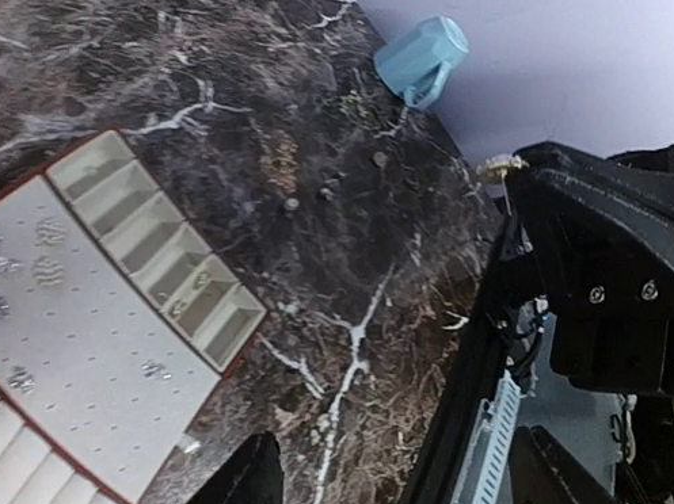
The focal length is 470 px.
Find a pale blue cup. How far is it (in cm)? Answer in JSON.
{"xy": [415, 64], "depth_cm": 57.8}
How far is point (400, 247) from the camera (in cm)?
46.8
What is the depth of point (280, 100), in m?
0.416
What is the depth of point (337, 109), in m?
0.487
